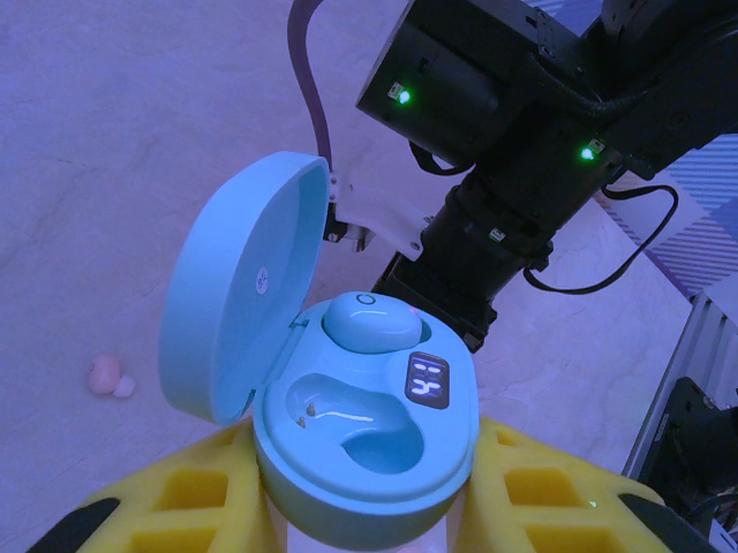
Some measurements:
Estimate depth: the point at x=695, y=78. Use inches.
6.0 in

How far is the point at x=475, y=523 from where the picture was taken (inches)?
2.7 in

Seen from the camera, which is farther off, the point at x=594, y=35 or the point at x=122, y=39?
the point at x=122, y=39

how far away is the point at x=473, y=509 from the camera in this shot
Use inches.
2.7 in

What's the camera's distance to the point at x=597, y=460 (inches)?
15.3 in

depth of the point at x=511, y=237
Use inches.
9.0 in

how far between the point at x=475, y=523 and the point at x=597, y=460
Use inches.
15.4 in

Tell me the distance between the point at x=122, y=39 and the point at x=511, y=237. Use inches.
15.1 in

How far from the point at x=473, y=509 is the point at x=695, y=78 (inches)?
6.4 in

